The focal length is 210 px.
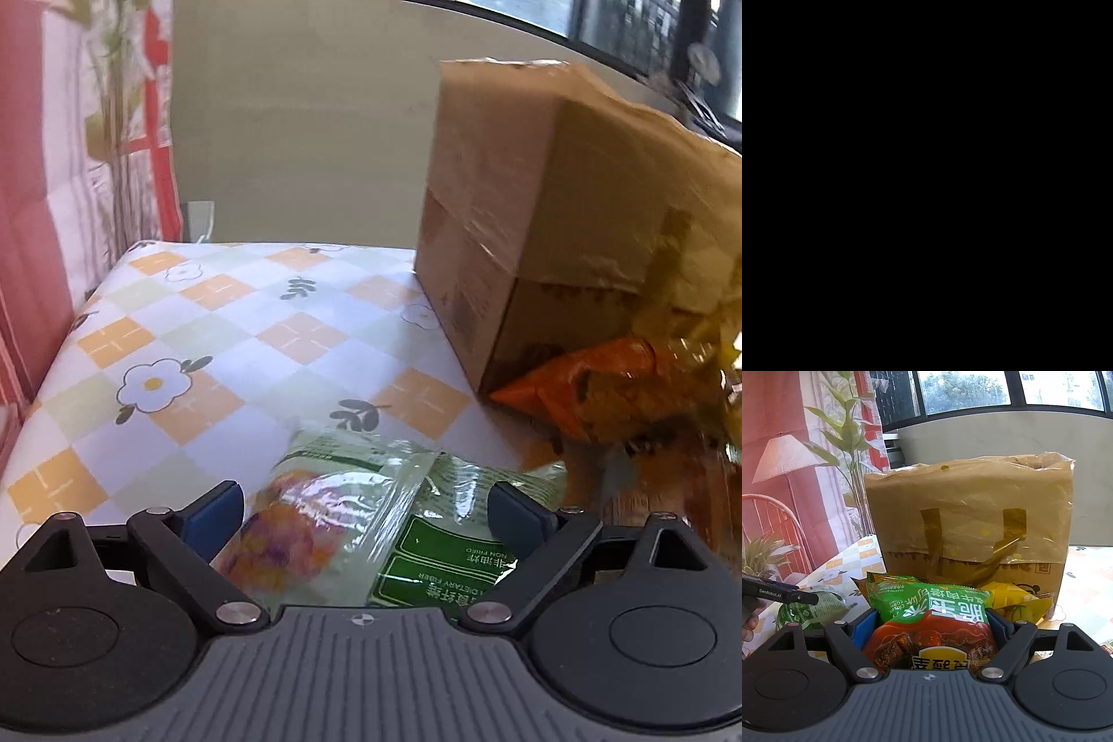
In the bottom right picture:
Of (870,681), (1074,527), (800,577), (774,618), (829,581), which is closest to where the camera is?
(870,681)

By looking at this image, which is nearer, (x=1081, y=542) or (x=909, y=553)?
(x=909, y=553)

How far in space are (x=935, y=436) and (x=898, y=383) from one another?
0.695 m

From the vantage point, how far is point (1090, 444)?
96.3 centimetres

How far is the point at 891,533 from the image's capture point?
0.333 meters

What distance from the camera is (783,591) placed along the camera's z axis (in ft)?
0.814

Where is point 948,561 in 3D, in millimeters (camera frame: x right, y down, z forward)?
(29, 7, 299)

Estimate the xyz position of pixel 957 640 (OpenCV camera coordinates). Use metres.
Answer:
(0.014, 0.039, 0.094)

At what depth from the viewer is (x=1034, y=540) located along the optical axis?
0.232m

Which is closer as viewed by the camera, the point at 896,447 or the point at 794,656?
the point at 794,656

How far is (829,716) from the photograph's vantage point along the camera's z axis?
0.117ft

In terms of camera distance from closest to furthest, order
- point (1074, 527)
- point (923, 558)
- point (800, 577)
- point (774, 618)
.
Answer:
point (923, 558) → point (774, 618) → point (800, 577) → point (1074, 527)

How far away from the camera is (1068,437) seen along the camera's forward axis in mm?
1013

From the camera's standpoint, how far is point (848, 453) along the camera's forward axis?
69.0 centimetres

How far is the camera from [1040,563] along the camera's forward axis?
9.58 inches

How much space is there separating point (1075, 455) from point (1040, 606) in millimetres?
1434

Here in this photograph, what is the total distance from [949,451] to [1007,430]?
1.430 ft

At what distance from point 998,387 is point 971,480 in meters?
1.523

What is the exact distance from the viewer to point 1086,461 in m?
1.033

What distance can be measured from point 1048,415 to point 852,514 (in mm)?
1347

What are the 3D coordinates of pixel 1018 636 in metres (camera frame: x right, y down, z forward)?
(0.037, 0.032, 0.076)

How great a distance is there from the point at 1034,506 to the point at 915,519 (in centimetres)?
16.0

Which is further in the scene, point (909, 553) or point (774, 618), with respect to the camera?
point (774, 618)
